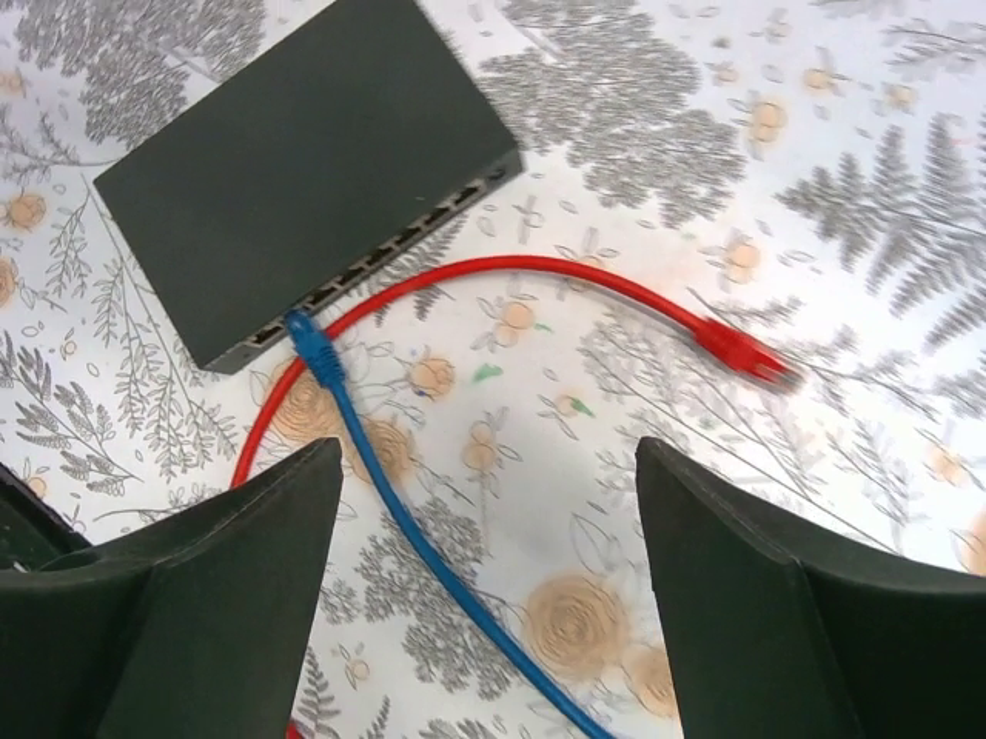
Which way the red plug near (734, 347) moves to reach the matte black switch box near (302, 176), left or right in the image: left.
the on-screen vertical direction for getting the matte black switch box near (302, 176) to the red plug near (734, 347) is down
